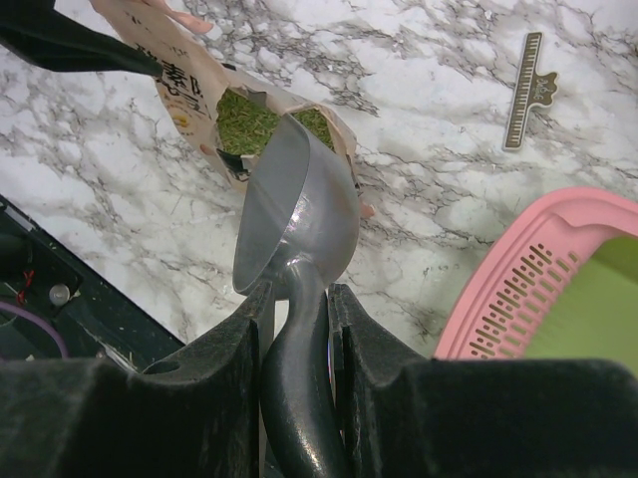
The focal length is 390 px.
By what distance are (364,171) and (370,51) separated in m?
0.158

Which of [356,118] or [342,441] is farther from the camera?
[356,118]

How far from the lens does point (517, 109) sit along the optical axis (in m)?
0.459

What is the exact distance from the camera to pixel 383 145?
0.485 metres

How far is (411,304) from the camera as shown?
46.2 centimetres

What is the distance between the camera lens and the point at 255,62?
1.704 ft

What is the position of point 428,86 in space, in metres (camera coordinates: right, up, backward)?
(0.133, 0.192, -0.484)

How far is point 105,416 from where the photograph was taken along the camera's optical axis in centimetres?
3.5

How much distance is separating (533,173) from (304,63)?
31.6 cm

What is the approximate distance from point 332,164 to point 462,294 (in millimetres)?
259

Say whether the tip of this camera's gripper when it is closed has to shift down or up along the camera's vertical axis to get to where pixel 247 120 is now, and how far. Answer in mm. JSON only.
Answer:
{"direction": "up", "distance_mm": 102}

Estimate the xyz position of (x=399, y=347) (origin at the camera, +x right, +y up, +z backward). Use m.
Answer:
(0.017, -0.023, -0.086)

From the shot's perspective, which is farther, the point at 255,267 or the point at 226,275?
the point at 226,275

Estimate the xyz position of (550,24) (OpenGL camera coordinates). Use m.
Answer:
(0.279, 0.263, -0.471)

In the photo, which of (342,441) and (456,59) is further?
(456,59)

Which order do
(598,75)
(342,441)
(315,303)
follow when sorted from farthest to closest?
(598,75) > (315,303) > (342,441)

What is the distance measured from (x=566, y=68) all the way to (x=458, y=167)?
0.176 metres

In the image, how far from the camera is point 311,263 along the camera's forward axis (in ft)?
0.516

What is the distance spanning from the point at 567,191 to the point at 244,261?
13.04 inches

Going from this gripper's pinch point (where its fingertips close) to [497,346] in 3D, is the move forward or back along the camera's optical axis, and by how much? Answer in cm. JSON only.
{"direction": "forward", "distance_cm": 21.1}

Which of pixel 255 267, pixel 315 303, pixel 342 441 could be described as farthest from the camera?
pixel 255 267

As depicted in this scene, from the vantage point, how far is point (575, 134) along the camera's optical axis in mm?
455

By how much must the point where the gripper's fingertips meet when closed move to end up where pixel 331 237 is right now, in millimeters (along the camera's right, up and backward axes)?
(11, 20, -13)

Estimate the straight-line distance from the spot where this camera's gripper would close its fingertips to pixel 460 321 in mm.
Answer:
268

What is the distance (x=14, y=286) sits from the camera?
20.88 inches

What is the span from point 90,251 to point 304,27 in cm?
41.5

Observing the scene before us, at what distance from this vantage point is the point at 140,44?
0.997ft
